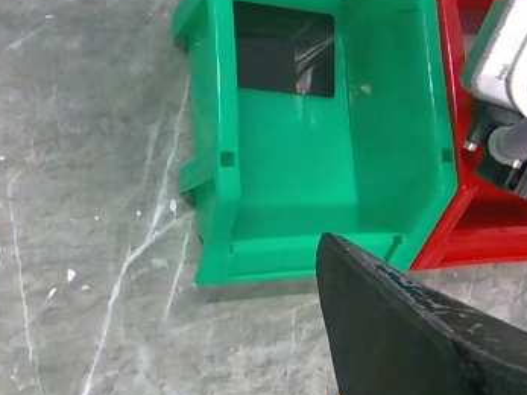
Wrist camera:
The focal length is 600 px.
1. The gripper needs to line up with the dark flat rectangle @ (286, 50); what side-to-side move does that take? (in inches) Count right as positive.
2.4
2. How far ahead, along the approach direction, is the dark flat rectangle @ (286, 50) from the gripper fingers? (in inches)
8.2
